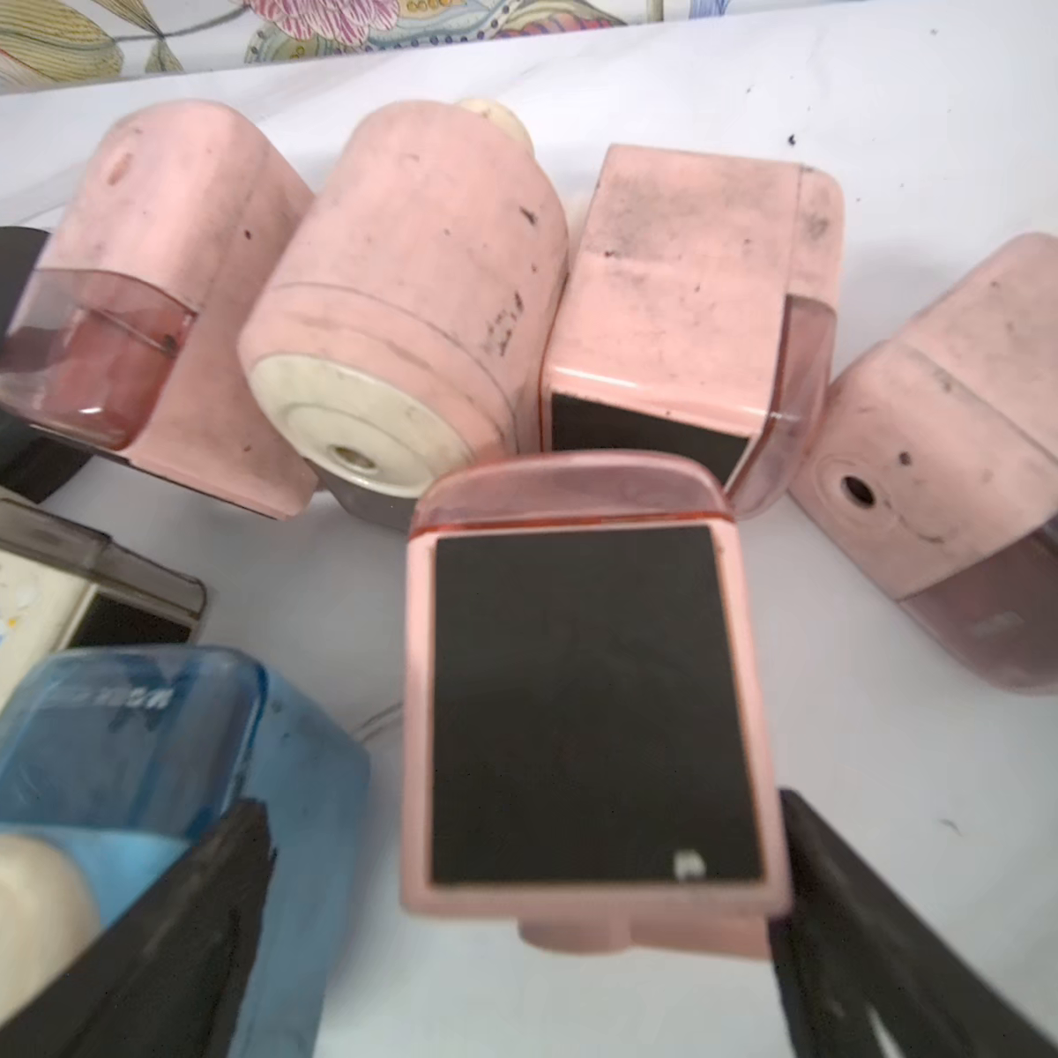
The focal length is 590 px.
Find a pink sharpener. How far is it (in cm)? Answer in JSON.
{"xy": [115, 368], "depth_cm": 11.6}
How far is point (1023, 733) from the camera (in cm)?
13.5
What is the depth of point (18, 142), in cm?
24.6
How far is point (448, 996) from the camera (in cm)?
12.3
